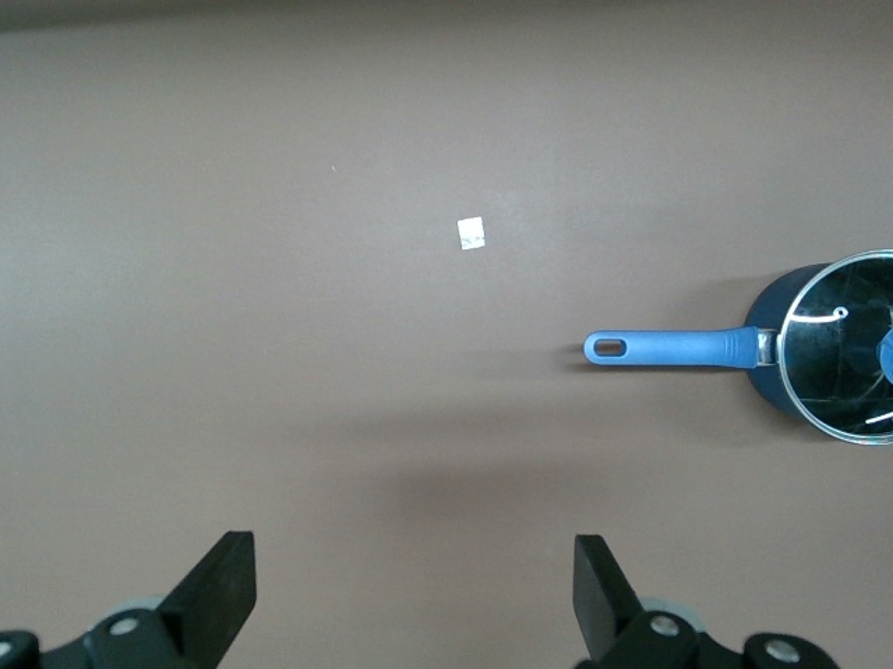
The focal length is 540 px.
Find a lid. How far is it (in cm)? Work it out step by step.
Pixel: (835, 340)
Edges: (836, 264), (836, 435)
Apparent span = 435 - 264 = 171 px
Physical span ≈ 15.3 cm
Depth = focal length × physical span / apparent span = 540 × 15.3 / 171 = 48.3 cm
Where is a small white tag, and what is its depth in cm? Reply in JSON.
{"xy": [469, 226], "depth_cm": 56.1}
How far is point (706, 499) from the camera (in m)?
0.565
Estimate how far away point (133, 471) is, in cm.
60.1
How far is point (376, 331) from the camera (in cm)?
57.4
